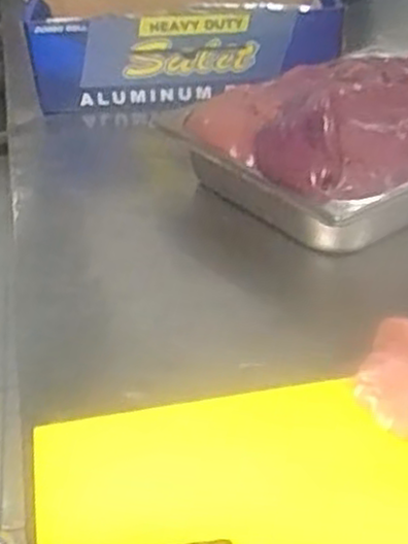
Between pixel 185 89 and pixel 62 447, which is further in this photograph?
pixel 185 89

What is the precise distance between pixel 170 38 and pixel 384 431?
597mm

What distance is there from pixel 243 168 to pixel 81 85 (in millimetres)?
347

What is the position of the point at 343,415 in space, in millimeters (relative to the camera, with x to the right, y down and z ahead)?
(91, 94, 516)

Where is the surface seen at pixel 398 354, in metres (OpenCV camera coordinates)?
(0.128, 0.055, 0.524)

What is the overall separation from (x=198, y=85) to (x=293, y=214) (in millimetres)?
354

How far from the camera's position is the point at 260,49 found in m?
0.956

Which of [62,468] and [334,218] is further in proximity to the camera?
[334,218]

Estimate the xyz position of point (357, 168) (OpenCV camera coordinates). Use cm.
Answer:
(13.3, -9.0, 70.1)

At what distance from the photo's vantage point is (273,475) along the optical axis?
514 mm

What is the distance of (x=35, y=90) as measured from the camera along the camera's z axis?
989mm

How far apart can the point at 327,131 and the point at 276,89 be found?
0.129 m

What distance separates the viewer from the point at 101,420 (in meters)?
0.525

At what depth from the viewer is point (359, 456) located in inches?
19.74

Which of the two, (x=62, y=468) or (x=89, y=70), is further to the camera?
(x=89, y=70)

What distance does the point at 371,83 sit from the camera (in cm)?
77.0

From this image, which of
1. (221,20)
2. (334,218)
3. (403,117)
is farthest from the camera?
(221,20)

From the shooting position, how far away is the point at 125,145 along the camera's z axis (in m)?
0.984

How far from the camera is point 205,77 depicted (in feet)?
3.203

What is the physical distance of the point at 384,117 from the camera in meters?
0.719

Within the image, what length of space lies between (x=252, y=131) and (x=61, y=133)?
325mm

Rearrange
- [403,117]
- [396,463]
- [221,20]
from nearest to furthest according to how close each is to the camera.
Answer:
[396,463] < [403,117] < [221,20]

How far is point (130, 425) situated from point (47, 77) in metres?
0.562
